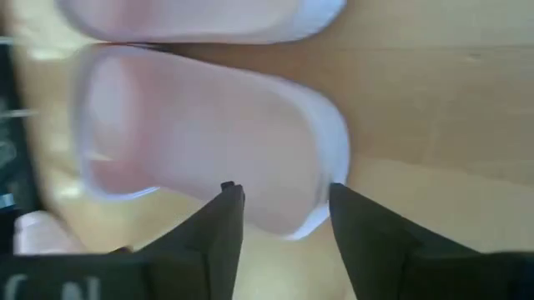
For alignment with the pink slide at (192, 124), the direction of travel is left.
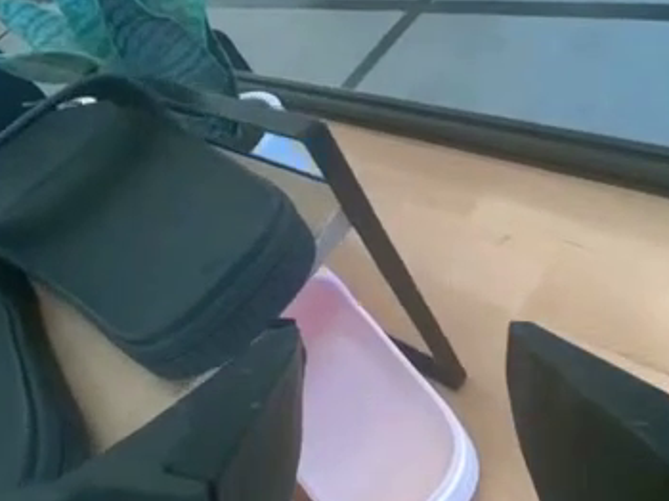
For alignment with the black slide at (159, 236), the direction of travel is left.
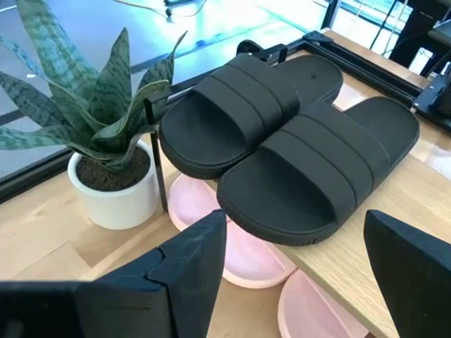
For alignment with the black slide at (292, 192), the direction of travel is right.
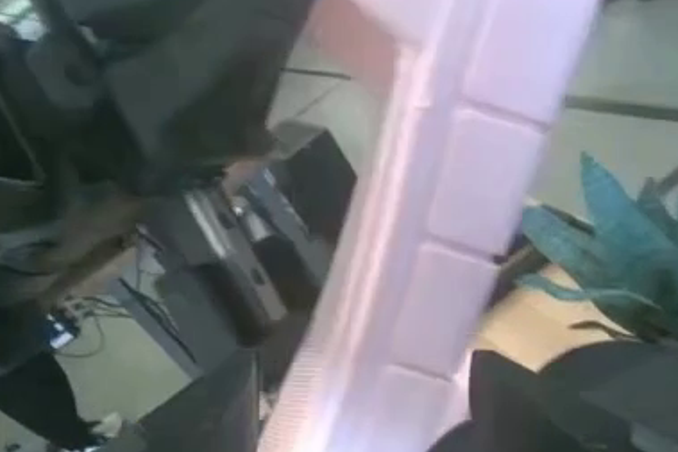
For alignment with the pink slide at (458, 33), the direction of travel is right.
